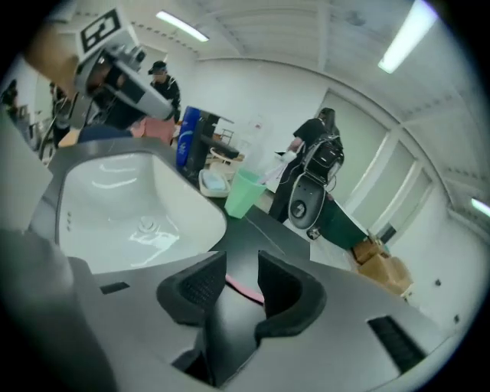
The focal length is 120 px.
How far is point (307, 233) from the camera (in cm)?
167.8
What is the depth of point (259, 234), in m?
0.238
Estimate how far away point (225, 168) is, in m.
2.027
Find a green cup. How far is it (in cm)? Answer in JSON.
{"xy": [243, 193], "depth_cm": 21.2}
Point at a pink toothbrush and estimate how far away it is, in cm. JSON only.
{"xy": [247, 291], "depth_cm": 12.6}
